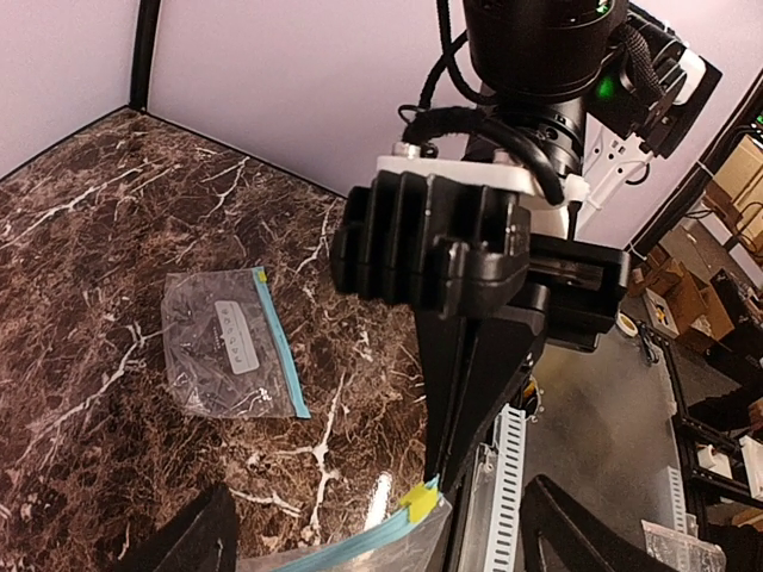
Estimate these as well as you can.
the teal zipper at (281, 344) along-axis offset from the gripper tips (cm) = 31
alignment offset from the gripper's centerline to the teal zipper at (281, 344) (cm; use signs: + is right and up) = [-10, -15]
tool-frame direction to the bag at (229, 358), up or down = down
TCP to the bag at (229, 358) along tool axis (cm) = 27
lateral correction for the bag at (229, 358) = left
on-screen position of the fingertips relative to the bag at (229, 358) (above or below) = below
